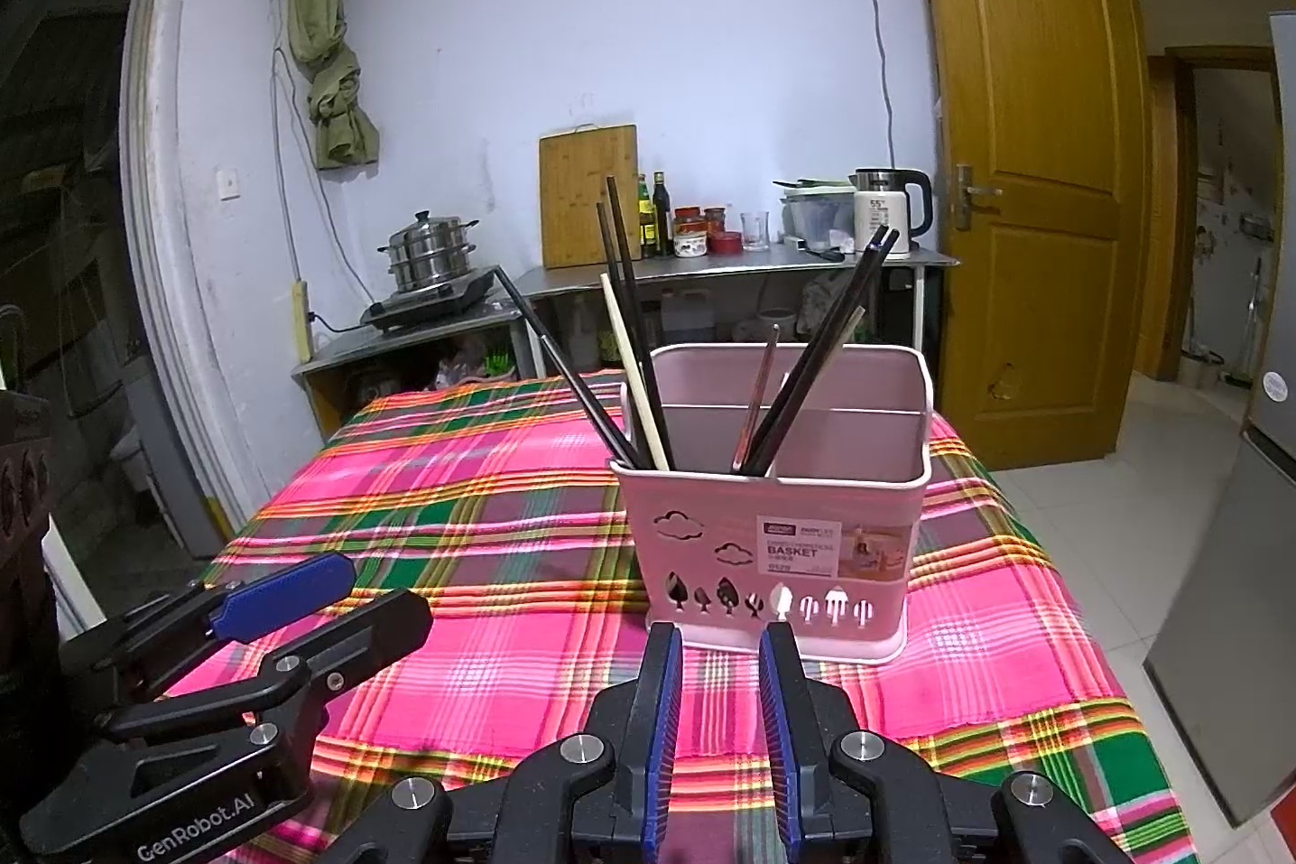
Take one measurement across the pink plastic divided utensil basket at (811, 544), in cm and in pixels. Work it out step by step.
Physical span ≈ 13.5 cm
Edges: (620, 487), (920, 507)
Span in the image = √((920 − 620)² + (507 − 487)²) = 301 px
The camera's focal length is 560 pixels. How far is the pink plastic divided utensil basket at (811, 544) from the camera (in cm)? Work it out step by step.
Depth = focal length × physical span / span in the image = 560 × 13.5 / 301 = 25.1 cm
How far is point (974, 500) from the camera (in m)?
0.371
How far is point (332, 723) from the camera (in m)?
0.256
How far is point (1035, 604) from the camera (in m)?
0.279
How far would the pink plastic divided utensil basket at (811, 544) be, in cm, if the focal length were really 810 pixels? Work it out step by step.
Depth = focal length × physical span / span in the image = 810 × 13.5 / 301 = 36.3 cm
